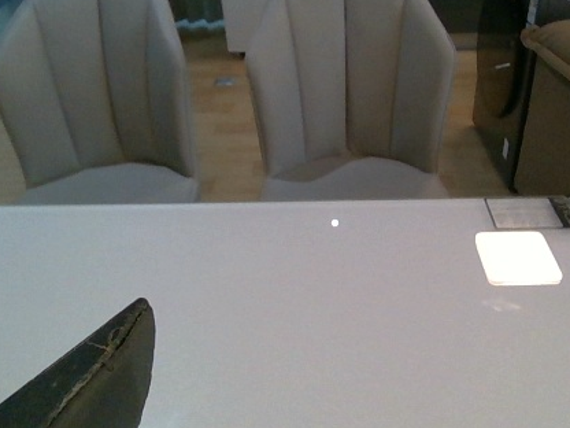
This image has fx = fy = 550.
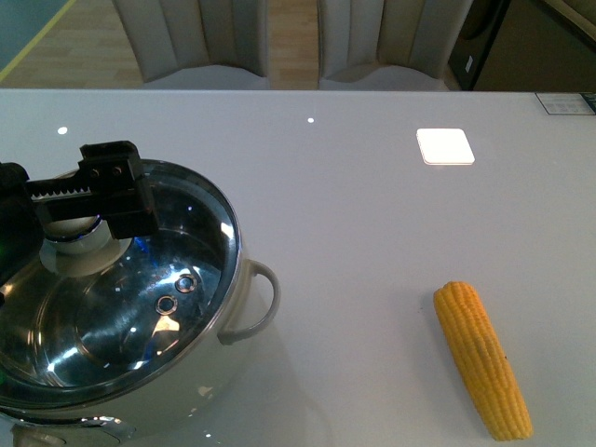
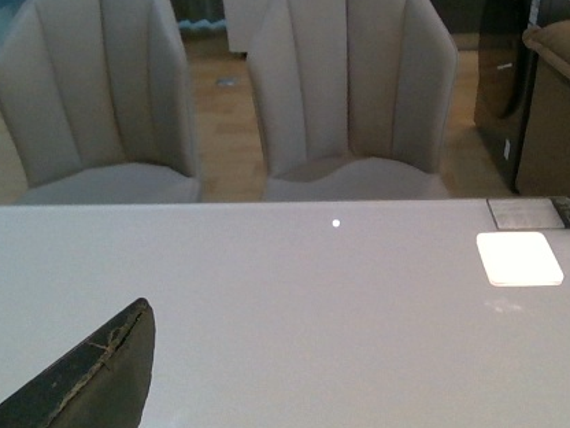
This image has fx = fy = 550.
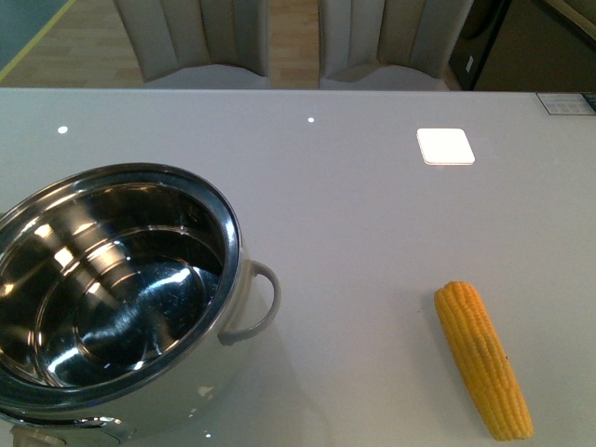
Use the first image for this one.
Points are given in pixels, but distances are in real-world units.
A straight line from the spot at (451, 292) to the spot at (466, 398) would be 14.5 cm long.
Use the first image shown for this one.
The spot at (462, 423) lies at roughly 48.1 cm from the camera.
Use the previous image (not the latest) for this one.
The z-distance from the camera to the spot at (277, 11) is 115.6 cm.
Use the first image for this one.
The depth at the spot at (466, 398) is 50.2 cm.
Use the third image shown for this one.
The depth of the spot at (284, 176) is 134.5 cm.
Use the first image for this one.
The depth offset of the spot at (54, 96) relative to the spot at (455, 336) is 74.5 cm.
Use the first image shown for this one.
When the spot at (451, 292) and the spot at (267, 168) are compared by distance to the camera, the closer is the spot at (451, 292).
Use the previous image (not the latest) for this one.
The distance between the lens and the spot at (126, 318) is 9.4 cm.
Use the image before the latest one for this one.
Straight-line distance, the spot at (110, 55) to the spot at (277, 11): 40.7 cm.
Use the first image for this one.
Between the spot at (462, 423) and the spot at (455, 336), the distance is 10.5 cm.
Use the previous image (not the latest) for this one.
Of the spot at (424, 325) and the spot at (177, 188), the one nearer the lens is the spot at (424, 325).
